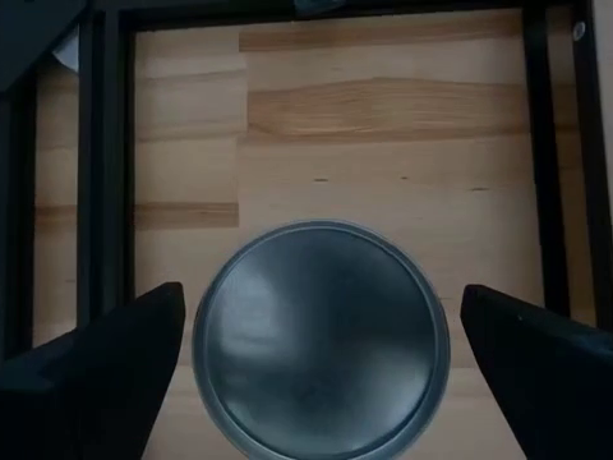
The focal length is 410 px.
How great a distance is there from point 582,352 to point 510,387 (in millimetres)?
23

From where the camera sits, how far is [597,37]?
0.167 metres

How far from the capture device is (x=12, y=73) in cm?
19.9

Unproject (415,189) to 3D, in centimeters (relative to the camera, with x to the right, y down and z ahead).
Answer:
(5.5, -2.0, 21.1)

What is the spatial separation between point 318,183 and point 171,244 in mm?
83

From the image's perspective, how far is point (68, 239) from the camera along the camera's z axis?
0.215 metres

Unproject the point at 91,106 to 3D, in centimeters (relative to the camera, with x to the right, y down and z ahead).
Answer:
(-10.6, -6.1, 20.0)

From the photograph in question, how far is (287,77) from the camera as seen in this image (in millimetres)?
217

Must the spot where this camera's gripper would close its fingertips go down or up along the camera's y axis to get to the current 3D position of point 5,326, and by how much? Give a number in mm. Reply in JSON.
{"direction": "down", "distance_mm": 27}

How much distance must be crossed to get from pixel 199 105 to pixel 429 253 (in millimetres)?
142

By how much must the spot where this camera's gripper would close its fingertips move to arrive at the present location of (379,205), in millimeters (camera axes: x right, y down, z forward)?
(30, -33, 101)

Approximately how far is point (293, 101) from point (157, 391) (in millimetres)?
165

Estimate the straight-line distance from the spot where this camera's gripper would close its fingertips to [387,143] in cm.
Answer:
12.6

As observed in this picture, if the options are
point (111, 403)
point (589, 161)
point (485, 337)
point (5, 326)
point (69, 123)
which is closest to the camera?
point (111, 403)

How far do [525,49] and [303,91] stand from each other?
0.376ft

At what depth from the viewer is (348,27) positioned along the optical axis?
8.56 inches

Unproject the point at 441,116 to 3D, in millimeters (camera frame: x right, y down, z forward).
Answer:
(68, -57, 212)

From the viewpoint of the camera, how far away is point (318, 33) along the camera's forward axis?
0.218 m

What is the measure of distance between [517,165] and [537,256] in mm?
46

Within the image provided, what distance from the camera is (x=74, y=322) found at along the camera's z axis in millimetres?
211

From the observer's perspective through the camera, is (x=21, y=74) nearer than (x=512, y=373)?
No

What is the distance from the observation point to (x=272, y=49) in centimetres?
21.8

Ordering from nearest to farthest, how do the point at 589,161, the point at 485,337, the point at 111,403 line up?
the point at 111,403 < the point at 485,337 < the point at 589,161

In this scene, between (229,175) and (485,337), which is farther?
(229,175)

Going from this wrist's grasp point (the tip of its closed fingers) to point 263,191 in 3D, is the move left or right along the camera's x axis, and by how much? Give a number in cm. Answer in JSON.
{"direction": "left", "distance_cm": 2.9}

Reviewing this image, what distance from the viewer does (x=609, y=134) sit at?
6.47 inches

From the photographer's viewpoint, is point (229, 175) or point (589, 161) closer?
point (589, 161)
